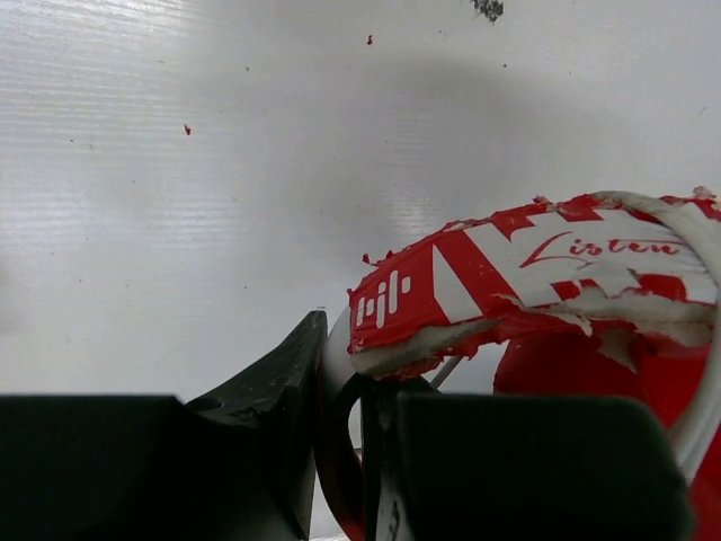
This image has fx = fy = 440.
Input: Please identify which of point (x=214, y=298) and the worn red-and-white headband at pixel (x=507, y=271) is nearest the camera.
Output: The worn red-and-white headband at pixel (x=507, y=271)
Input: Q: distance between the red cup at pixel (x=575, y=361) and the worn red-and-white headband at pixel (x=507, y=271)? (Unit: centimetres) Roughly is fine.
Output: 4 centimeters
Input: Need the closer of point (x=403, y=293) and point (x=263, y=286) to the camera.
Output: Point (x=403, y=293)
